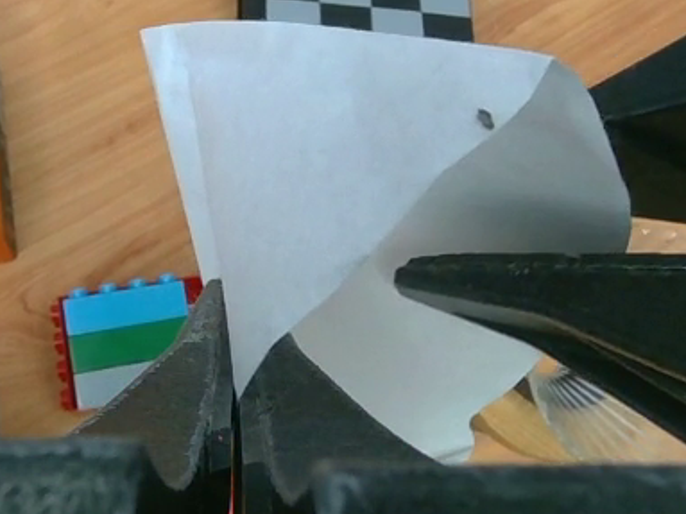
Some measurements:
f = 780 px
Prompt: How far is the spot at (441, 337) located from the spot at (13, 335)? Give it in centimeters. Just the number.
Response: 35.6

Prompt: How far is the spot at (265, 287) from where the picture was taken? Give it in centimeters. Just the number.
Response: 12.1

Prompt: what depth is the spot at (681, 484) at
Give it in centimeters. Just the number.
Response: 3.7

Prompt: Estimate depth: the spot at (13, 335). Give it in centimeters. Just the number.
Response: 43.8

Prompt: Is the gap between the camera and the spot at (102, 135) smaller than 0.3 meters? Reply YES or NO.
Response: NO.

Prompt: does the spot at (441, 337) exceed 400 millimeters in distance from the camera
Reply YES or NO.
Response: NO.

